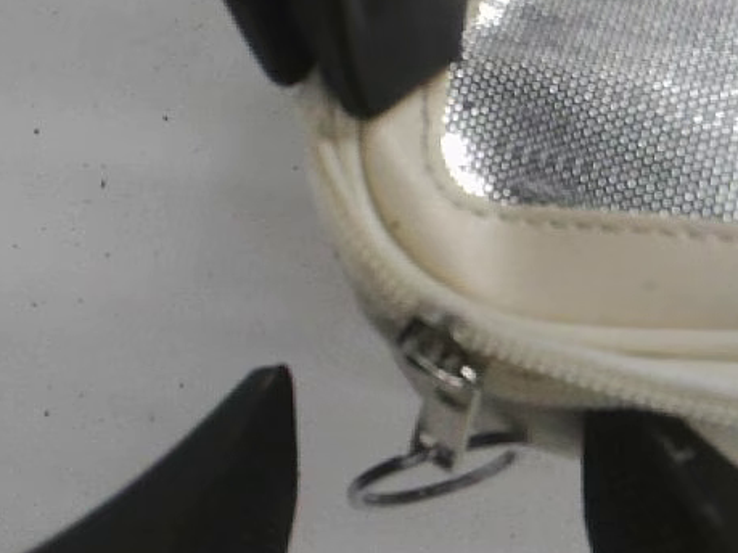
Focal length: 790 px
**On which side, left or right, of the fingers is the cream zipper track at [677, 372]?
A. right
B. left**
A

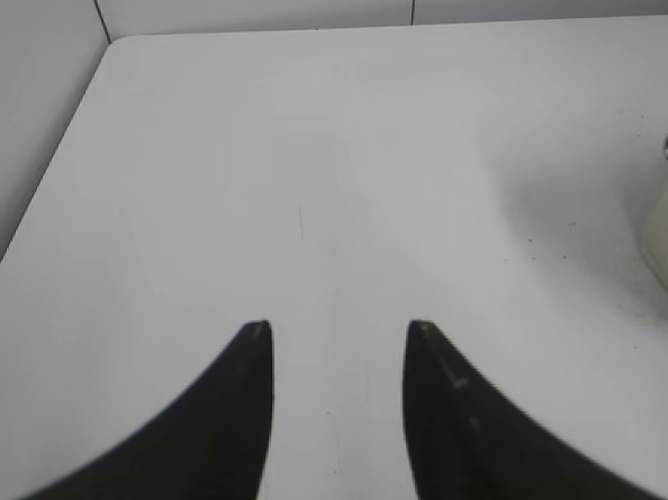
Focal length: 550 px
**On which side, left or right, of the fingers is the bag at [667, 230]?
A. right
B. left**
A

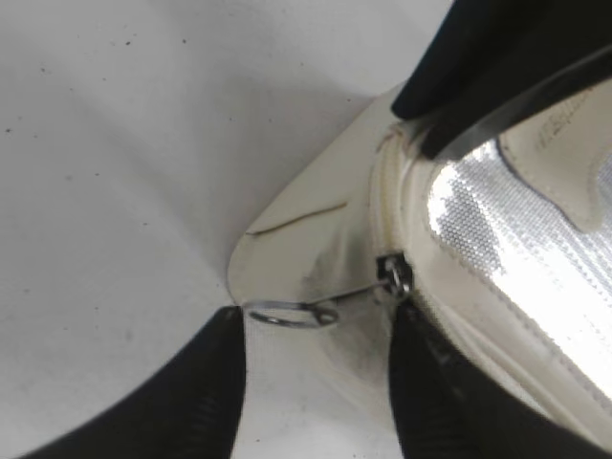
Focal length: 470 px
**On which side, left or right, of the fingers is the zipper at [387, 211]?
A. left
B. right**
B

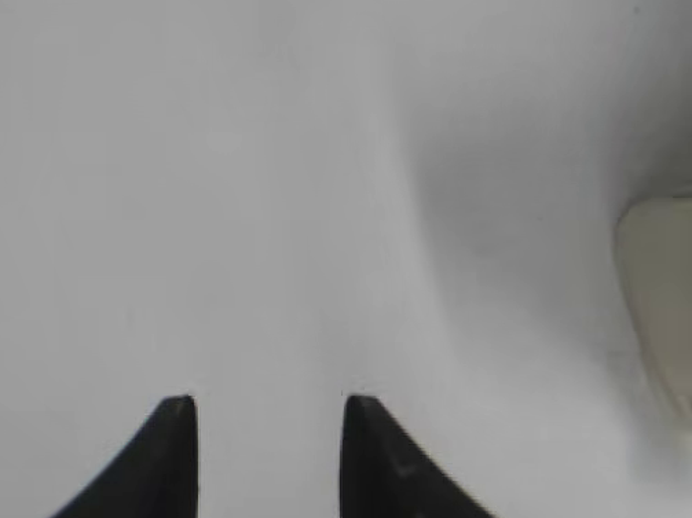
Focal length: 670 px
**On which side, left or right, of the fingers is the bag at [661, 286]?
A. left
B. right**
B

